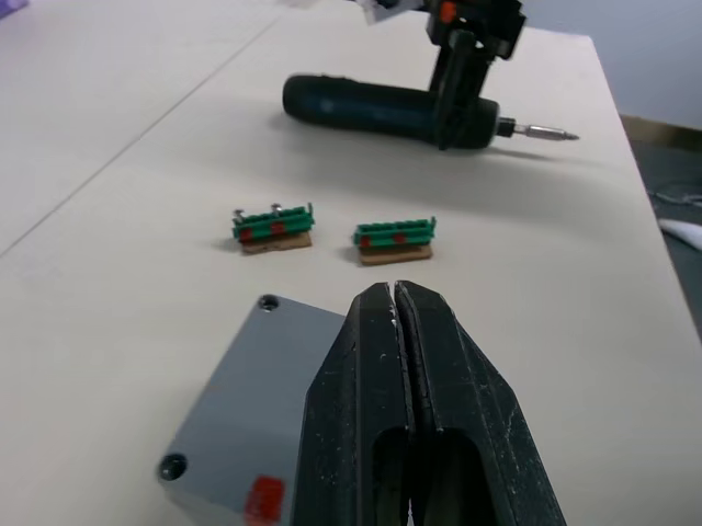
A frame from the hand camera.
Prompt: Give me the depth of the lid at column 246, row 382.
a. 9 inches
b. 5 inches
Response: b. 5 inches

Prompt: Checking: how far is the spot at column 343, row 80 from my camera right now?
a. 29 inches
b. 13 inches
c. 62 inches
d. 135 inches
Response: b. 13 inches

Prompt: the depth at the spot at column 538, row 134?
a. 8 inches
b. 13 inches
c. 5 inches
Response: b. 13 inches

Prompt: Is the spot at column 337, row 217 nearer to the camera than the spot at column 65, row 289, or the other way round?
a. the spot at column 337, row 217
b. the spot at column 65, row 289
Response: b. the spot at column 65, row 289

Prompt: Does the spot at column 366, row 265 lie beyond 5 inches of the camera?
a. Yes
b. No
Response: a. Yes

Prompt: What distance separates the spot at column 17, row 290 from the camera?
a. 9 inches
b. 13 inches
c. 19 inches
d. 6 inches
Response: a. 9 inches

